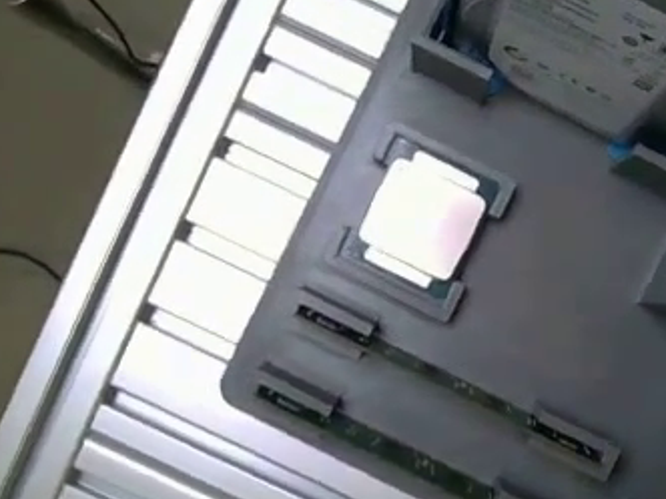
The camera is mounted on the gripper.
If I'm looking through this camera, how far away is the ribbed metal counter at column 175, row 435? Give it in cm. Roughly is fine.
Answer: Approximately 35 cm.
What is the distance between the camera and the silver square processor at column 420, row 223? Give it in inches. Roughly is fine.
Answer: Approximately 13 in.
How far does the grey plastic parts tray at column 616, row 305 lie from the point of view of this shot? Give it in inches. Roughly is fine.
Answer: Approximately 13 in.
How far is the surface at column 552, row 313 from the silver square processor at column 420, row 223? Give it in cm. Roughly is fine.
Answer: Approximately 7 cm.
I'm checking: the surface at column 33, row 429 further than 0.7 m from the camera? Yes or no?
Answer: No.
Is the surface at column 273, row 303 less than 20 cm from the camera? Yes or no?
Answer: No.
